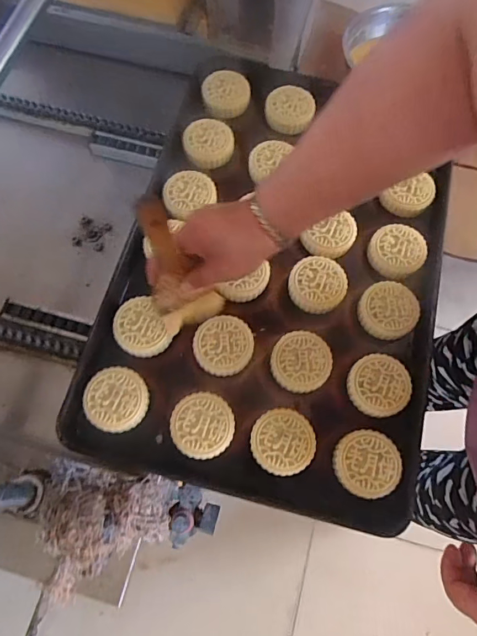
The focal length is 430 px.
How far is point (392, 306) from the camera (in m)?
0.525
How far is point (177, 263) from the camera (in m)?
0.423
